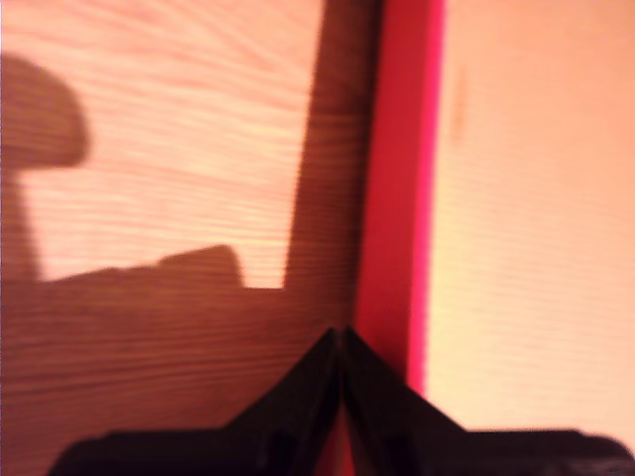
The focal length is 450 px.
How distant is the surface at 361,421 from the surface at 313,390? Report lengths in meters.
0.012 m
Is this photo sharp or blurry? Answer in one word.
Blurry
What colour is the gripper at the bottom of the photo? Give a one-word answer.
Black
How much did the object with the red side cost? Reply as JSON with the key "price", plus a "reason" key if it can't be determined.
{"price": null, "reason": "The price can't be told from the photo."}
How far back from the lens is the surface at 278,172? Report lengths in meters.
0.175 m
Estimate, in the real 3D scene, the distance from the surface at 278,172 to the table located at 150,150. Report lengths in meters.
0.048 m
Please tell me the depth of the table located at 150,150 as seen from the camera. Report lengths in meters.
0.145 m
